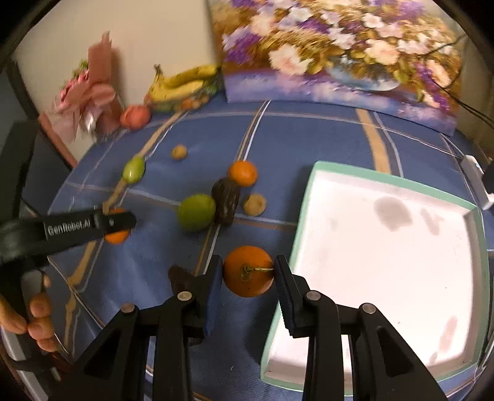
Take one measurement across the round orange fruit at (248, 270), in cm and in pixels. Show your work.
Physical size ≈ 3.4 cm
Edge pixels: (248, 245), (248, 297)
Size in pixels = 297 - 245 = 52 px
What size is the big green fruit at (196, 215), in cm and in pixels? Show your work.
Physical size ≈ 4.1 cm
Edge pixels: (196, 194), (196, 230)
Size in pixels = 230 - 194 = 36 px
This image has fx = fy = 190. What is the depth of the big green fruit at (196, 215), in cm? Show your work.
Depth = focal length * physical size / size in pixels = 190 * 4.1 / 36 = 21.6 cm
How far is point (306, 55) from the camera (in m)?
0.267
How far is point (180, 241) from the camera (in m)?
0.222
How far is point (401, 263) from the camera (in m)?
0.151
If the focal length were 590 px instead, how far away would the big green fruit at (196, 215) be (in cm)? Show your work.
Depth = focal length * physical size / size in pixels = 590 * 4.1 / 36 = 67.2 cm
